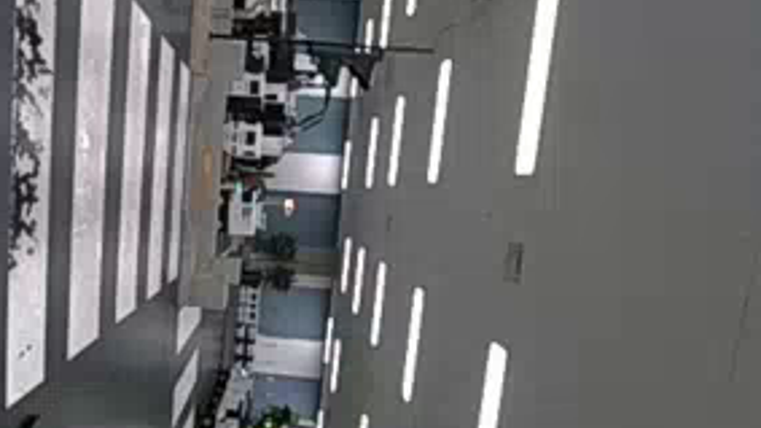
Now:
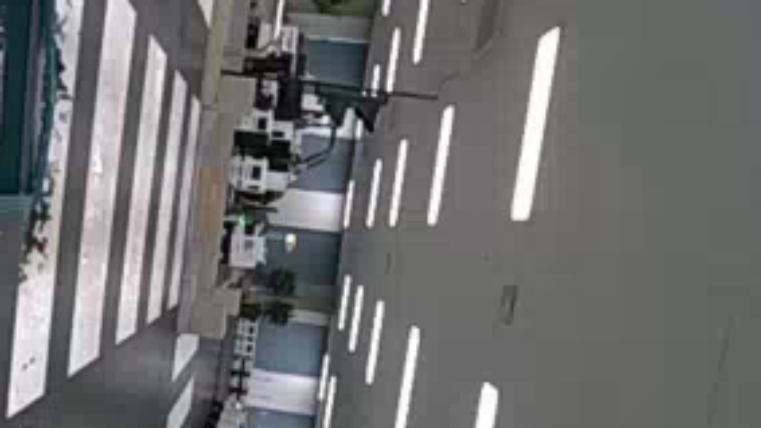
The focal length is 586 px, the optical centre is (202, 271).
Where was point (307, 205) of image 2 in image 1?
[305, 168]
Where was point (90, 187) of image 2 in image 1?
[78, 164]
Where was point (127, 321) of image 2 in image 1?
[126, 299]
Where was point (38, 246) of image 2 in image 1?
[27, 230]
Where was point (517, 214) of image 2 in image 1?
[521, 170]
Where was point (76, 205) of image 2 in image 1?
[64, 185]
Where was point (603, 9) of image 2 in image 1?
out of view
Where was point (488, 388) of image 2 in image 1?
[495, 349]
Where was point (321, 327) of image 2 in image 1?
[323, 290]
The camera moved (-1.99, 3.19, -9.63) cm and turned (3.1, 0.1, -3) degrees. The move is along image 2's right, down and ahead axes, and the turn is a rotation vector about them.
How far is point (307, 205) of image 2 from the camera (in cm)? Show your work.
In image 1: (305, 168)
Lens distortion: small
Corrected for the turn = (305, 168) rotated by (-3.1, -0.1, 3) degrees = (308, 206)
Shift in x = 308 - 307 = 1 px, too small to triangulate
Depth by eye ≈ 1395.4 cm
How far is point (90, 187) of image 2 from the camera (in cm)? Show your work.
In image 1: (78, 164)
Lens distortion: small
Corrected for the turn = (78, 164) rotated by (-3.1, -0.1, 3) degrees = (83, 190)
Shift in x = 83 - 90 = -7 px, too small to triangulate
Depth by eye ≈ 329.2 cm
